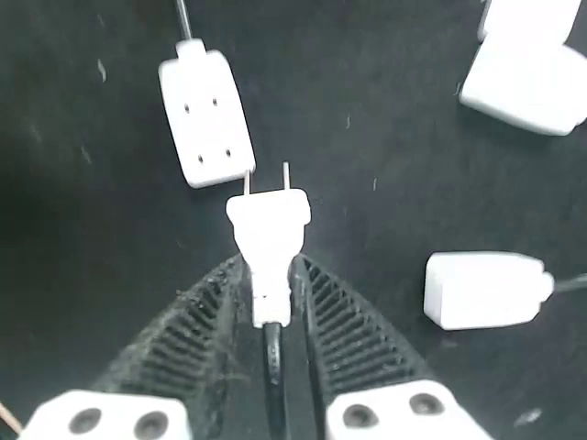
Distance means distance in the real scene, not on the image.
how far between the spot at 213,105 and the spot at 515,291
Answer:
15.7 centimetres
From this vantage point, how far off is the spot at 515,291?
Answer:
19.1 centimetres
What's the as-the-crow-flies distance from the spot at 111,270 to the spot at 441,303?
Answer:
15.2 centimetres
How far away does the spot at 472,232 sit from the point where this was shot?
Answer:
20.2 centimetres
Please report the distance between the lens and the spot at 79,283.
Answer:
19.3 centimetres
